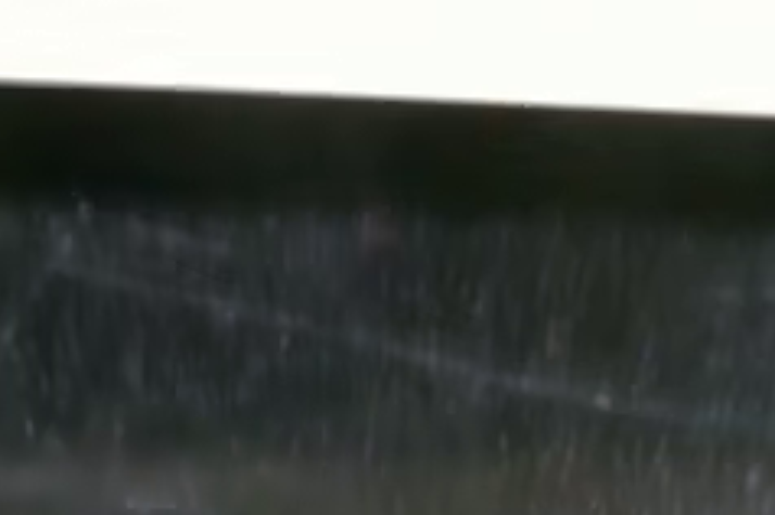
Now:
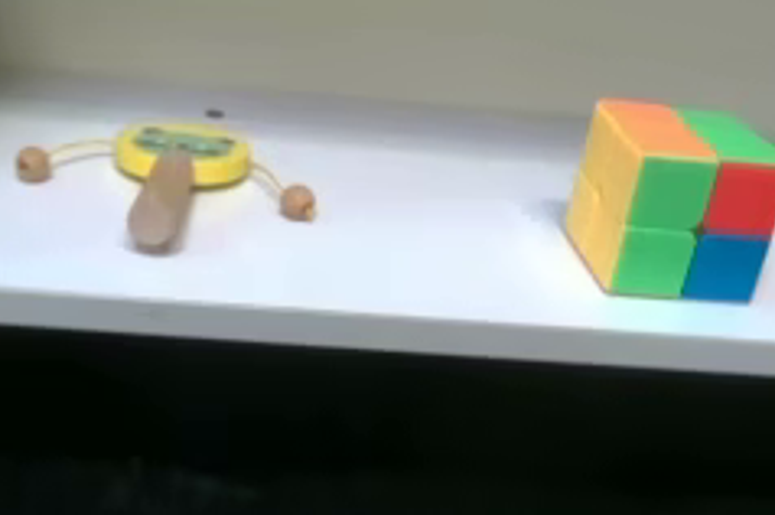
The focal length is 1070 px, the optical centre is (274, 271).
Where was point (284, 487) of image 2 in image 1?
[268, 237]
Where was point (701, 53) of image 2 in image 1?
out of view
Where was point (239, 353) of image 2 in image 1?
hidden
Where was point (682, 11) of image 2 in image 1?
out of view
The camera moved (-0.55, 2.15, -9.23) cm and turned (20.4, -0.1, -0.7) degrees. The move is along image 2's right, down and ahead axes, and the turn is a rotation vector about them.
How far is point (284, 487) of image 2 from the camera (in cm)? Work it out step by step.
Same point in image 1: (268, 237)
Lens distortion: small
Without the rotation = (268, 237) rotated by (-20.4, 0.1, 0.7) degrees = (268, 631)
Shift in y = 631 - 487 = 144 px
Pixels from centre = 631 - 271 = 360 px
Depth = (focal length × move down - pixels from centre × move ahead) / shift = (1070 × 2.15 - 360 × (-9.23)) / 144 = (2300.5 - (-3322.8)) / 144 = 5623.3 / 144 = 39.1 cm
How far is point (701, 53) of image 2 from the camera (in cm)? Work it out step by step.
Same point in image 1: out of view, so can't triangulate
Depth by eye ≈ 48.8 cm
